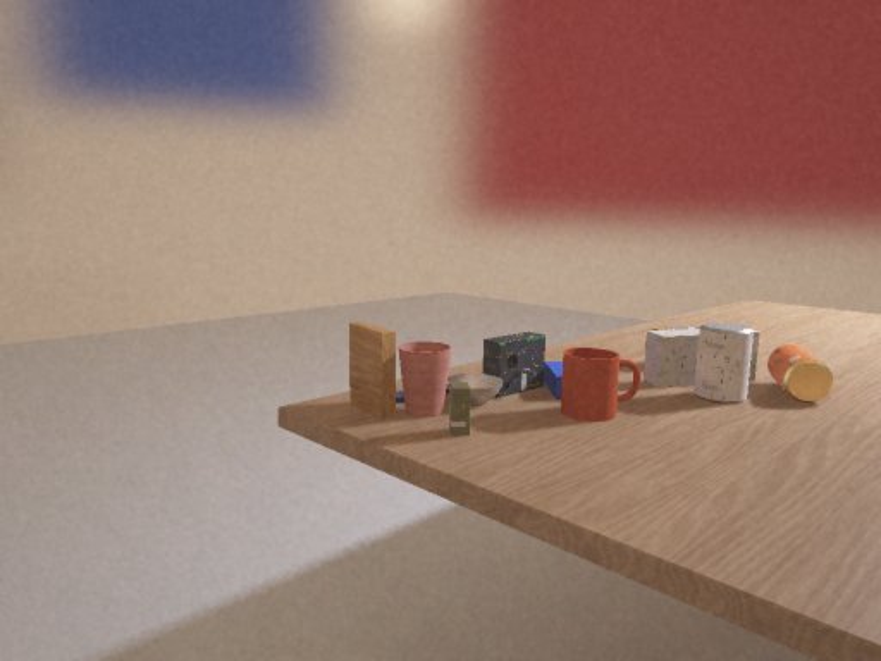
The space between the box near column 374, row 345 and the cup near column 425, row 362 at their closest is 0.8cm.
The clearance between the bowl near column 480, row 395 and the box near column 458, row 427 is 7.1cm.
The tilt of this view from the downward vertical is 79 deg.
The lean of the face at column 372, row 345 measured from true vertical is 0 deg.
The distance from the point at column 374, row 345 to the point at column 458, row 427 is 16.1cm.
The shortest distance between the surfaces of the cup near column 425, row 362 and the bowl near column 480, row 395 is 1.3cm.
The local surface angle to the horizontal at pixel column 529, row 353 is 90 deg.
